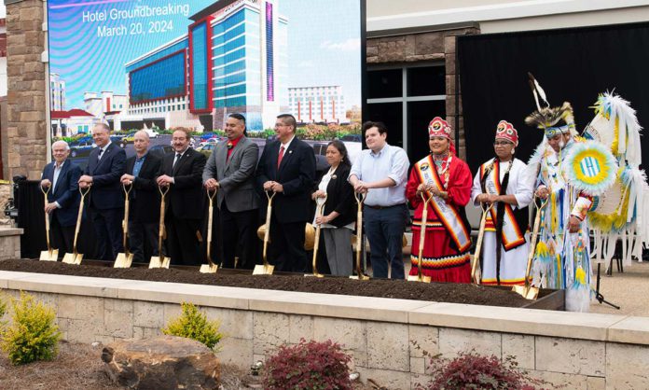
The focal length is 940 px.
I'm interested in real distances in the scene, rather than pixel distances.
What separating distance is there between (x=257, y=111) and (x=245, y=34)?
972mm

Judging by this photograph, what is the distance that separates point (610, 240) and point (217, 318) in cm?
399

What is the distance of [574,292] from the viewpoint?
747 cm

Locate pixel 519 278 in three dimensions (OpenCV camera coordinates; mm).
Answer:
(1657, 708, 7953)

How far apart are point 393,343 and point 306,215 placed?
3582 mm

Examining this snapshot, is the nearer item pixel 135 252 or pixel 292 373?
pixel 292 373

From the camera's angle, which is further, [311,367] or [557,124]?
[557,124]

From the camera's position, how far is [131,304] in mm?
7133

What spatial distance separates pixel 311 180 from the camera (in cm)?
942

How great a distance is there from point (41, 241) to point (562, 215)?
319 inches

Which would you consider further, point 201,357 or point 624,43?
point 624,43

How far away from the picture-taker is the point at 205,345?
6.10m

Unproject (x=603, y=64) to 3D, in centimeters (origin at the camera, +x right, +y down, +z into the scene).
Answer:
(336, -156, 1128)

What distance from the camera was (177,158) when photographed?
400 inches

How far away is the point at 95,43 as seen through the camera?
43.9 ft

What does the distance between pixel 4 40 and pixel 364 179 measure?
68.8ft

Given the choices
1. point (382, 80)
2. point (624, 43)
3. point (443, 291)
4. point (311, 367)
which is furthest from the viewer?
point (382, 80)

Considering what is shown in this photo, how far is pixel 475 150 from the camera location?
12.2 meters

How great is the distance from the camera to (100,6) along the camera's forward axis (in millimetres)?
13320

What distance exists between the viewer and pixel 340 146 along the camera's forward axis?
9414 millimetres

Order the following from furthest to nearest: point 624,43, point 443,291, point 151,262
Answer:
point 624,43 → point 151,262 → point 443,291

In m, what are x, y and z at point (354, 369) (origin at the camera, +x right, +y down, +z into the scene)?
(0.20, 1.13, 6.10)

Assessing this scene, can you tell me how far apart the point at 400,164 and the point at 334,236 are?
1.15m
